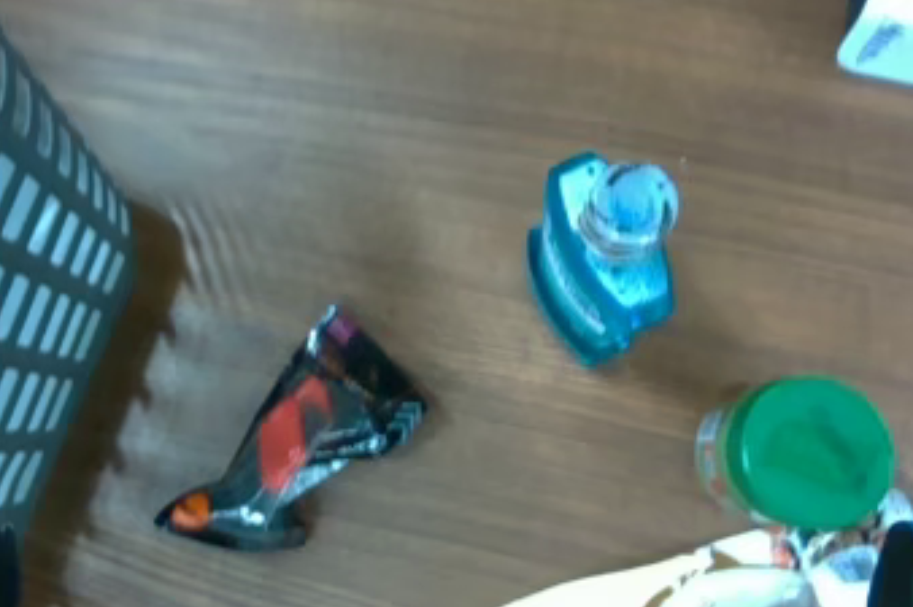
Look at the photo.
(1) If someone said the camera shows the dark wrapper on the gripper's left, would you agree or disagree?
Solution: agree
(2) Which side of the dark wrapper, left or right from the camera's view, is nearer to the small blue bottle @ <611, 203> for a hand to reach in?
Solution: right
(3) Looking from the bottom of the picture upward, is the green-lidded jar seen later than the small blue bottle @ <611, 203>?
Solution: no
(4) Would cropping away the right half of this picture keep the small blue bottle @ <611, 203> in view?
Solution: no
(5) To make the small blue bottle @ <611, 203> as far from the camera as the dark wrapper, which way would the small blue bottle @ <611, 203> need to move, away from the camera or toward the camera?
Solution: away from the camera
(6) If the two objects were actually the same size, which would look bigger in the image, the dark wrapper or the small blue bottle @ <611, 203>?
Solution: the small blue bottle
